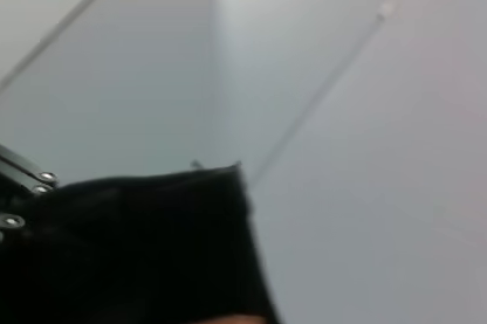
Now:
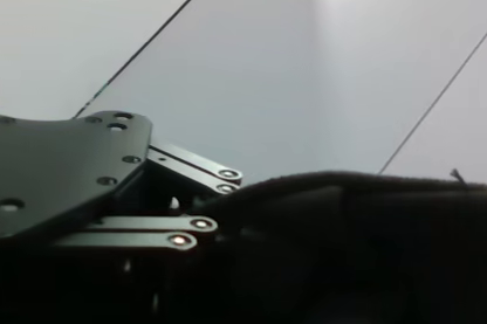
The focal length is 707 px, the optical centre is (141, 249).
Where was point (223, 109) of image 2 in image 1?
[127, 101]
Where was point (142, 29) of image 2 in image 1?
[50, 21]
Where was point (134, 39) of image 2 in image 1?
[42, 30]
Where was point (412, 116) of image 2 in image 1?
[298, 112]
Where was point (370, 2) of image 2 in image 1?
[265, 3]
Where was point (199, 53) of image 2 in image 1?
[106, 46]
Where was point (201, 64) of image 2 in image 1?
[108, 57]
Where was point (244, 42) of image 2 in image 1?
[148, 37]
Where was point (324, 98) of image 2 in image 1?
[221, 94]
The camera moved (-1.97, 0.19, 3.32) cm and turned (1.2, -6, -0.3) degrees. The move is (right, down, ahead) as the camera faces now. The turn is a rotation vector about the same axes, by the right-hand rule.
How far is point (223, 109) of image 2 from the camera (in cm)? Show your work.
Same point in image 1: (127, 101)
Lens distortion: small
Corrected for the turn = (127, 101) rotated by (-1.2, 6, 0.3) degrees = (202, 116)
Shift in x = 202 − 223 = -21 px
Pixels from centre = 202 − 141 = 61 px
Depth = (focal length × move right − pixels from centre × move ahead) / shift = (707 × (-1.97) − 61 × 3.32) / (-21) = (-1392.79 − 202.52) / (-21) = -1595.31 / (-21) = 76.0 cm
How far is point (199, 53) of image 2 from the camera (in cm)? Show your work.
Same point in image 1: (106, 46)
Lens distortion: small
Corrected for the turn = (106, 46) rotated by (-1.2, 6, 0.3) degrees = (181, 62)
Shift in x = 181 − 199 = -18 px
Pixels from centre = 181 − 141 = 40 px
Depth = (focal length × move right − pixels from centre × move ahead) / shift = (707 × (-1.97) − 40 × 3.32) / (-18) = (-1392.79 − 132.8) / (-18) = -1525.59 / (-18) = 84.8 cm
